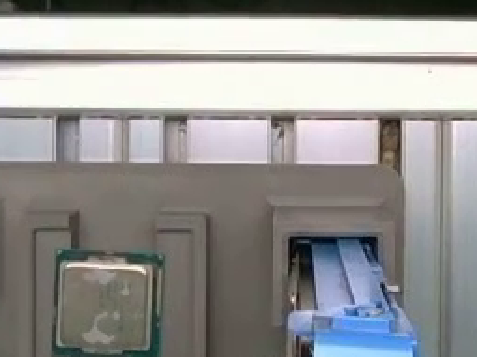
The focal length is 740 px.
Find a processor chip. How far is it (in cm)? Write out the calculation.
Pixel: (107, 292)
Edge pixels: (57, 303), (158, 306)
Size in pixels = sqrt((158 - 57)^2 + (306 - 303)^2) = 101 px
Physical size: about 3.5 cm
Depth = focal length * physical size / size in pixels = 740 * 3.5 / 101 = 25.6 cm
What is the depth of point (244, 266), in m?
0.27
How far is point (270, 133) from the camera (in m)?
0.28
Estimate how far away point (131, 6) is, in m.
1.10
